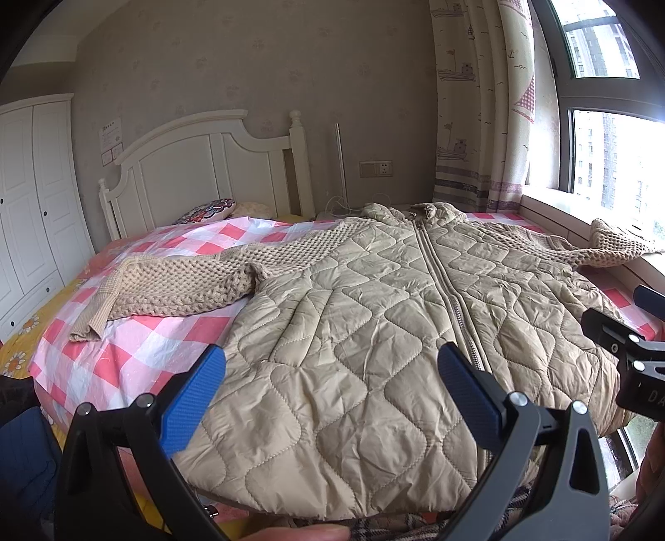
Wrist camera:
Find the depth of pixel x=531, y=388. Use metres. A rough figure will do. 0.15 metres.
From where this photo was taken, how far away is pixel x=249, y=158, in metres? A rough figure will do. 1.17 metres.
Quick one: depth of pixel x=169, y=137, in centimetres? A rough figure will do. 109 centimetres.
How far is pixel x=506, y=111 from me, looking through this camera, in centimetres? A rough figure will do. 49 centimetres.
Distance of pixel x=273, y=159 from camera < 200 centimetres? Yes.
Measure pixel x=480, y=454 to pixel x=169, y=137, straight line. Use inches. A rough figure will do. 66 inches.
